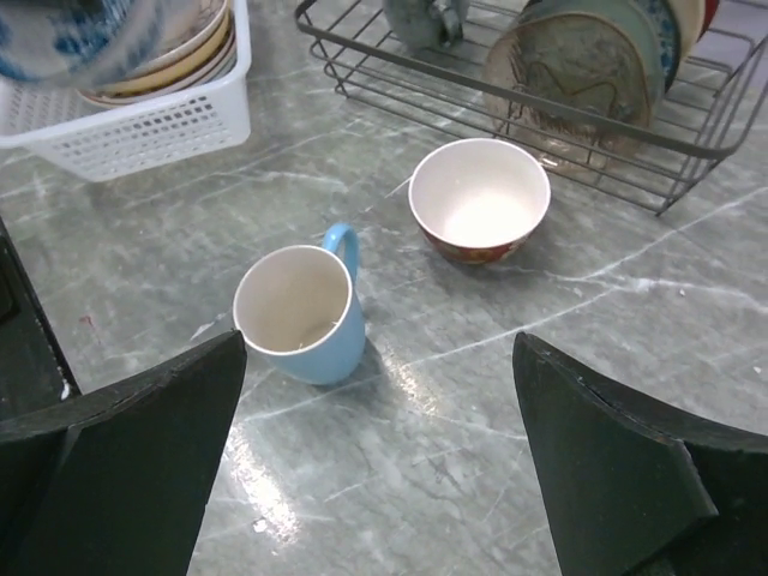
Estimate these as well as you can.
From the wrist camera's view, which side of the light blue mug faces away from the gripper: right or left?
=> left
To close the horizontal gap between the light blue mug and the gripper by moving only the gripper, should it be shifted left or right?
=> left
